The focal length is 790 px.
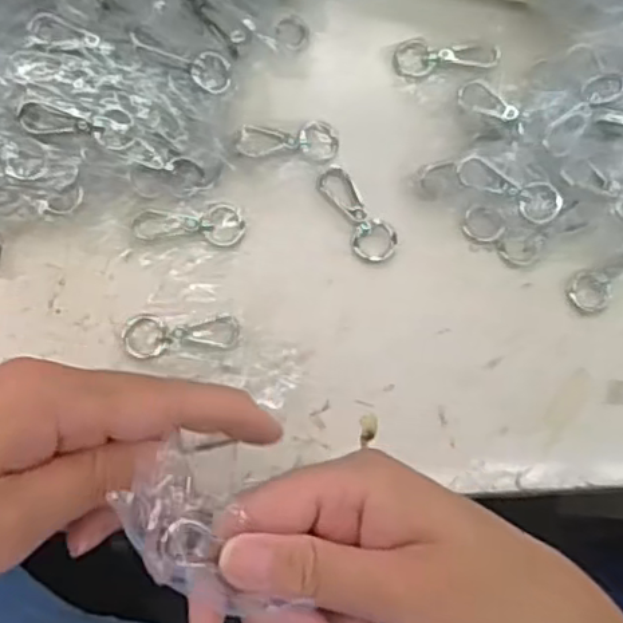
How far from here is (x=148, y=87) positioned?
1.241ft

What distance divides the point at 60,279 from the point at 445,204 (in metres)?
0.203

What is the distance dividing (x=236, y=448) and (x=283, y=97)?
0.192 metres

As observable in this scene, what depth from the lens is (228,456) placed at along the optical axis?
0.377 metres

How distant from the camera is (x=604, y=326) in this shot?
0.433 m

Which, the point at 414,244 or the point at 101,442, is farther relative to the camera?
the point at 414,244

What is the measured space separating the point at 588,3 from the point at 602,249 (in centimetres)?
13.2

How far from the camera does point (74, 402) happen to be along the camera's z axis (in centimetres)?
25.7

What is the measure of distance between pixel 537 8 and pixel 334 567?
33.0 centimetres

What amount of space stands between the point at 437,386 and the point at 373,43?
194 millimetres

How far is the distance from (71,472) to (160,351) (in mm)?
123

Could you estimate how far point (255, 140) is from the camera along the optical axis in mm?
409

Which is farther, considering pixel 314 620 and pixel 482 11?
pixel 482 11

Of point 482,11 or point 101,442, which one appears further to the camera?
point 482,11

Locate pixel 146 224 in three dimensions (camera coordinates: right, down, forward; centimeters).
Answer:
(-8.5, -4.5, 39.5)

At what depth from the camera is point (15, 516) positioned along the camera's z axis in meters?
0.247

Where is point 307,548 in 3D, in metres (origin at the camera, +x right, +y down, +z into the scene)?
(-0.003, 0.084, 0.284)

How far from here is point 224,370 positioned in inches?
15.24

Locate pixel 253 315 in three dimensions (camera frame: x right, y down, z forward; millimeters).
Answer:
(-31, 1, 398)

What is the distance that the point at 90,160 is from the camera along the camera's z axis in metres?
0.378

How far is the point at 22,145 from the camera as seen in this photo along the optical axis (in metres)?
0.363
